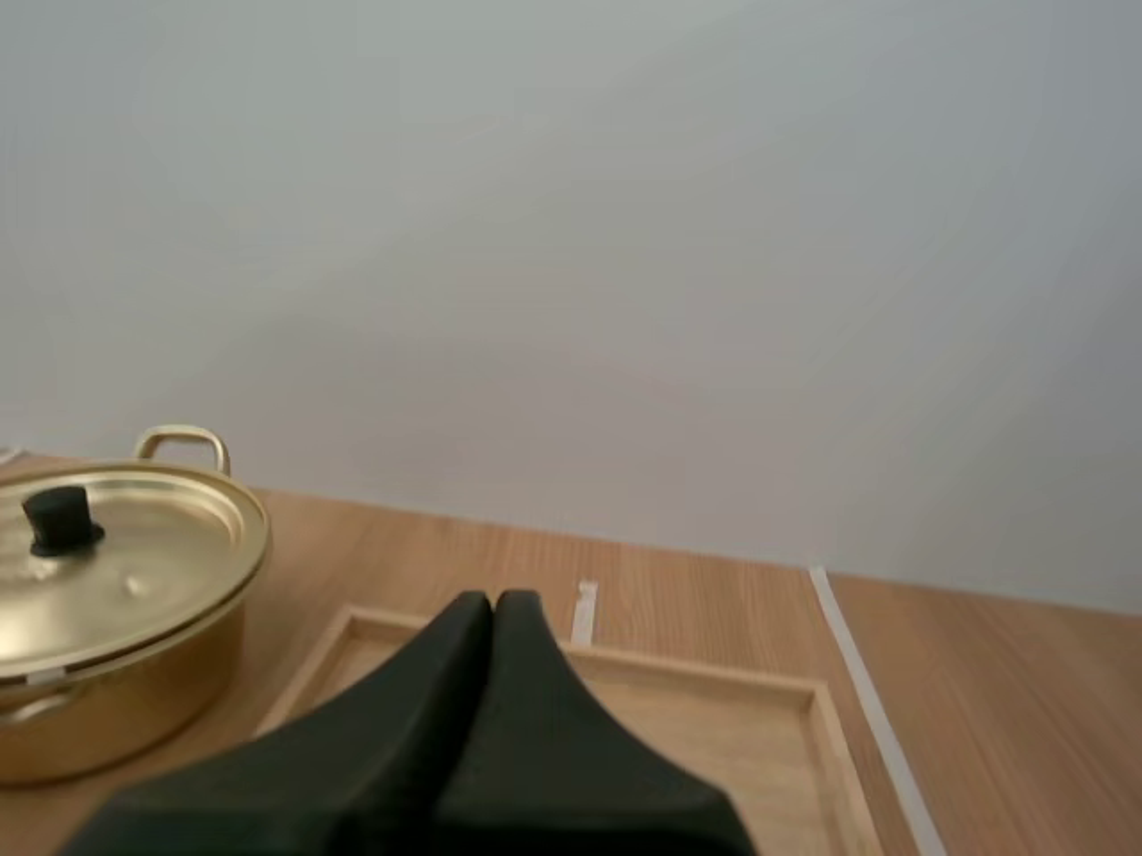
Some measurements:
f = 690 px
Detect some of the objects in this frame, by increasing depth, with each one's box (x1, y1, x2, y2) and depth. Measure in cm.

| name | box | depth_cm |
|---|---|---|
| gold metal pot | [0, 426, 269, 785] | 29.1 |
| wooden tray | [257, 606, 881, 856] | 33.5 |

